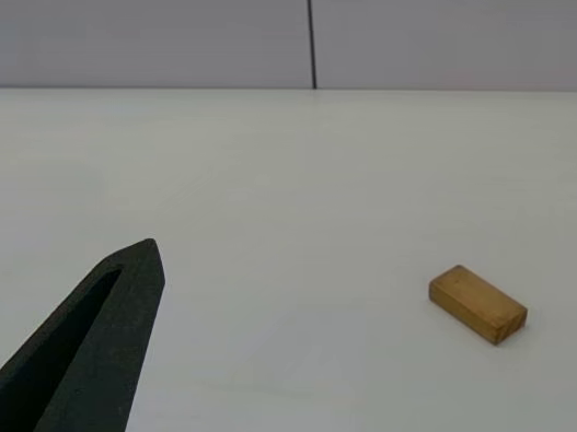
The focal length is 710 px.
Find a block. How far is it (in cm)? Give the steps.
Pixel: (470, 299)
Edges: (438, 277), (516, 330)
Apparent size = sqrt((516 - 438)^2 + (330 - 277)^2) = 94 px
Actual size ≈ 6.0 cm
Distance from the camera = focal length * actual size / apparent size = 710 * 6.0 / 94 = 45.3 cm
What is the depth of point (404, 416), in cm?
38.4
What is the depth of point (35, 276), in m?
0.48
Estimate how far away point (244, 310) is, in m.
0.45
